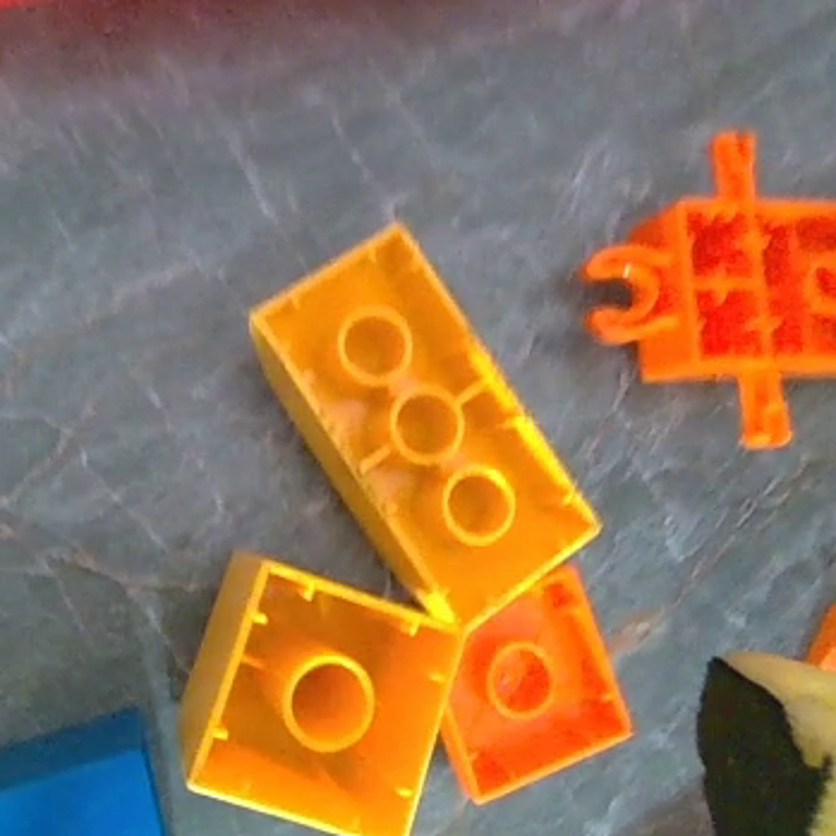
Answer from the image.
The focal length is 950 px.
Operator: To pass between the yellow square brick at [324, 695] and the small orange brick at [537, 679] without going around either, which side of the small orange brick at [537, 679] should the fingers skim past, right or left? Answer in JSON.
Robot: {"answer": "left"}
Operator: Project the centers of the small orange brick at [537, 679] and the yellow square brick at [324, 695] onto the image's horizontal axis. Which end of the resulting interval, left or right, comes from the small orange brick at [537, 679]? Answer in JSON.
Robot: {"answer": "right"}
